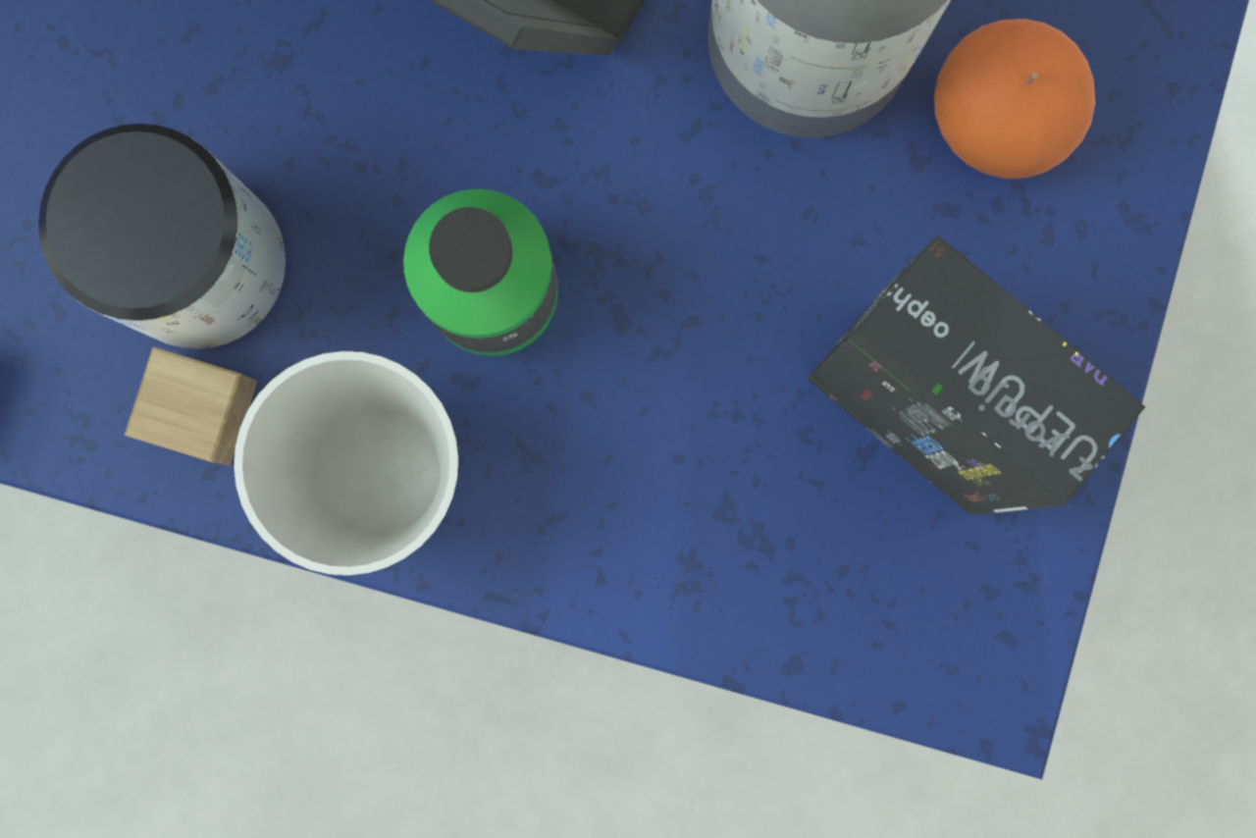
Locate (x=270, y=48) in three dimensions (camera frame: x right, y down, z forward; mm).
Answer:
(-154, -159, 833)

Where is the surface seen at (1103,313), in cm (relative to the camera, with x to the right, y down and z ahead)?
(20.2, -4.5, 82.5)

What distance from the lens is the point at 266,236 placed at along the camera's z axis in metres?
0.78

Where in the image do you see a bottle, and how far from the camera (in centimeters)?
(482, 272), 70.9 centimeters

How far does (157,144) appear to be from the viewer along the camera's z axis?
0.72 m

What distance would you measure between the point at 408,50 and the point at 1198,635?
3.244 feet

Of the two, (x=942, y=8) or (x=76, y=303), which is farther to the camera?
(x=76, y=303)

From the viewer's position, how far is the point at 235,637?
62.11 inches

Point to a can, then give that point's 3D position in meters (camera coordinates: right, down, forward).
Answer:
(161, 237), at (-0.172, -0.067, 0.717)

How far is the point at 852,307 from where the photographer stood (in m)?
0.83

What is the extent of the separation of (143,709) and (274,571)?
0.502ft

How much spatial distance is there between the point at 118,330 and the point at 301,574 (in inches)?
30.52

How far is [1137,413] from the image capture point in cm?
64.2

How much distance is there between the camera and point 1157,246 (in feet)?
2.71

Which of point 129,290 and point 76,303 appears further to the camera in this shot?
point 76,303

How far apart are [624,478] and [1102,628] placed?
863 mm

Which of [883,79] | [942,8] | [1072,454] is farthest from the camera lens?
[883,79]

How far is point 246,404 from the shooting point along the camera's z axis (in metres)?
0.81

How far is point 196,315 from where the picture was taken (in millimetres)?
740
